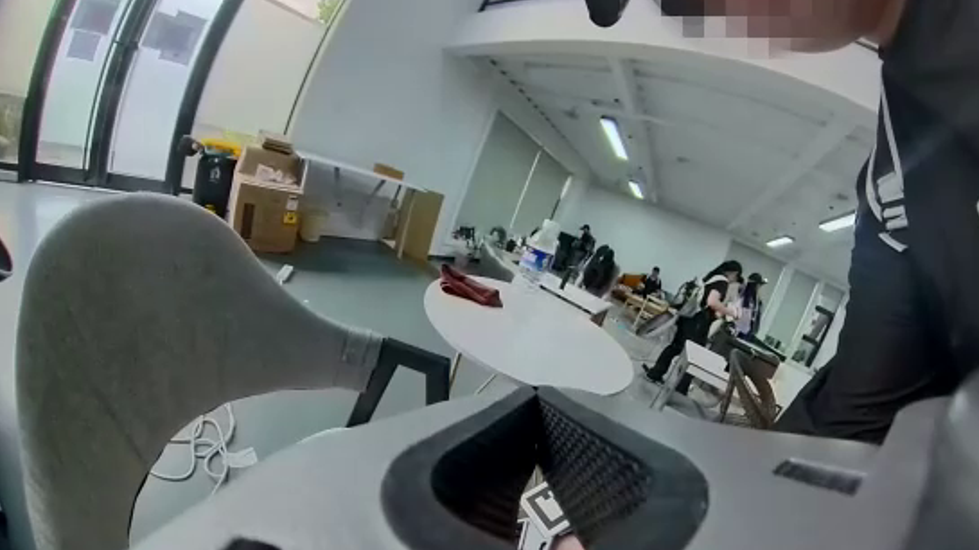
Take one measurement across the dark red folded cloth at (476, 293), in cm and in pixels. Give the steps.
Real span ≈ 15.4 cm
Edge pixels: (439, 275), (502, 306)
Apparent span = √((502 − 439)² + (306 − 275)²) = 70 px
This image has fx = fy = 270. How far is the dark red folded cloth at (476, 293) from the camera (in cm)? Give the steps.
Distance = focal length × real span / apparent span = 270 × 15.4 / 70 = 59.4 cm
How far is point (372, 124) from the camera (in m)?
2.382
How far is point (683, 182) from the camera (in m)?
4.452
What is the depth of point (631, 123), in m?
3.100
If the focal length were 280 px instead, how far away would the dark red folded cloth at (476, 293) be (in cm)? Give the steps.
Distance = focal length × real span / apparent span = 280 × 15.4 / 70 = 61.6 cm
